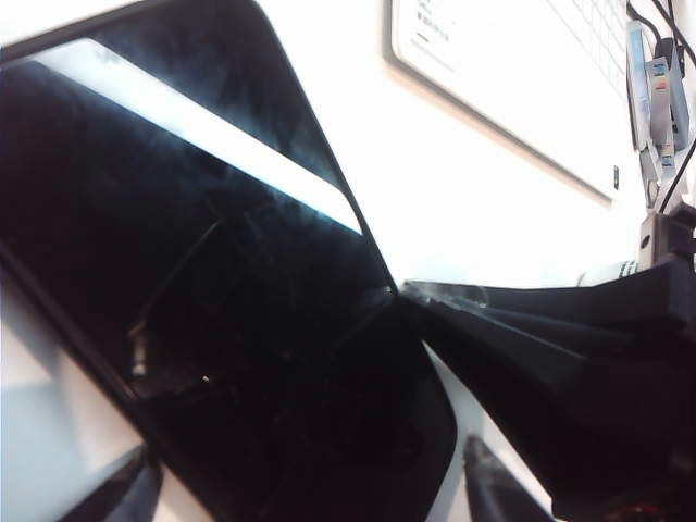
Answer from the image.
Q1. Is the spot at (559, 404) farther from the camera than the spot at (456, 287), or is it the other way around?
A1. The spot at (456, 287)

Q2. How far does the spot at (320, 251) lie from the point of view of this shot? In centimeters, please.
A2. 13 centimeters

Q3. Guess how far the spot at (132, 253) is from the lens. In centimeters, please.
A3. 9 centimeters

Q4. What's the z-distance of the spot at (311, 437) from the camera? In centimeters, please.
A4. 13 centimeters

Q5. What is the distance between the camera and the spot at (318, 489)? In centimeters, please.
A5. 13 centimeters

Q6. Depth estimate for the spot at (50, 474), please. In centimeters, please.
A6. 9 centimeters

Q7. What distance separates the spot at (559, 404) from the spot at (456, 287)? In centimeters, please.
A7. 4 centimeters

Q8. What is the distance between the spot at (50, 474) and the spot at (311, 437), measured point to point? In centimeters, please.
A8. 6 centimeters

